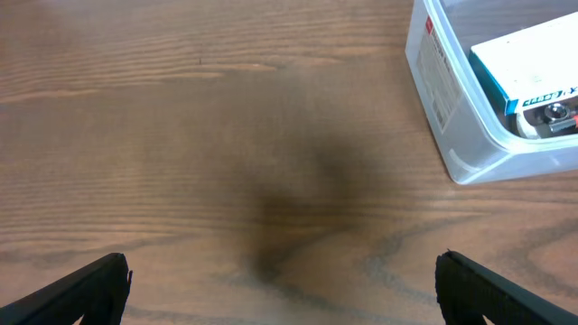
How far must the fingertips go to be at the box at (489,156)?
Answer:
16.9 centimeters
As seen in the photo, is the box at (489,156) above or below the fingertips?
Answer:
above
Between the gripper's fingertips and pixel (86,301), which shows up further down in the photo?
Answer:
pixel (86,301)
